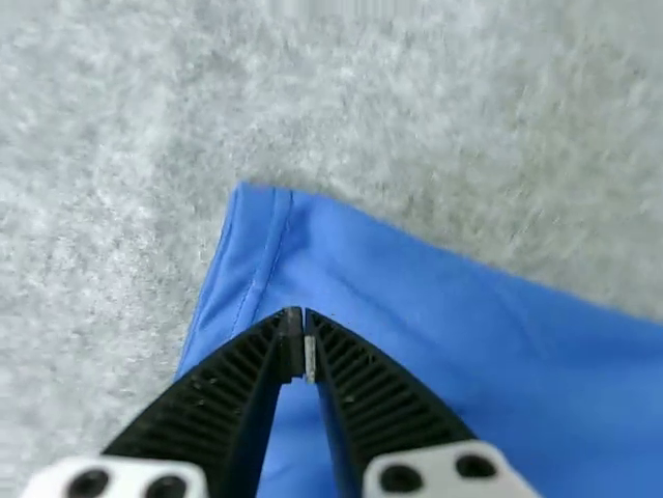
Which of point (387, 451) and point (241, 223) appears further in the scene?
point (241, 223)

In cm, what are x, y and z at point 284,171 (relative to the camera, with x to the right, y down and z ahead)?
(-1.2, -2.4, 16.0)

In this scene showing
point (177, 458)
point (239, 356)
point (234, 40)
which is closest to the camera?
point (177, 458)

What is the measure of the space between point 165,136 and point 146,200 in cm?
2.3

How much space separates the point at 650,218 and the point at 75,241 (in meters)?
0.199

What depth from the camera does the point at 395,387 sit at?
3.69 inches

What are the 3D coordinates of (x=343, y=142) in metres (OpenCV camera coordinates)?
(0.008, -0.034, 0.158)

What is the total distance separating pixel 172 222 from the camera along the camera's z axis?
6.37 inches

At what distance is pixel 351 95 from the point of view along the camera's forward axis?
156mm

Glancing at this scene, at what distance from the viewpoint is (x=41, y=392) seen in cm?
17.2

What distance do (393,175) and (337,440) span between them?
0.317 feet

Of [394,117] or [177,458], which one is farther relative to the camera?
[394,117]

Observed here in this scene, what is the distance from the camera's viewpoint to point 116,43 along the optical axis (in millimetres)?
153

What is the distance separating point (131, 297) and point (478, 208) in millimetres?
124

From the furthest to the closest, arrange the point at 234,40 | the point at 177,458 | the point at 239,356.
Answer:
the point at 234,40 > the point at 239,356 > the point at 177,458

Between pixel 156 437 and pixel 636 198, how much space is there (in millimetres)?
166

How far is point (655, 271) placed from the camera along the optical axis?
166mm

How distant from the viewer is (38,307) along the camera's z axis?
0.167 m

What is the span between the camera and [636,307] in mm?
168

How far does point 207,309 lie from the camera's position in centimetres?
16.4

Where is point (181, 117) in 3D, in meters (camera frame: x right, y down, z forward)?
(-0.046, -0.041, 0.157)

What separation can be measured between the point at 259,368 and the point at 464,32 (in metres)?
0.123
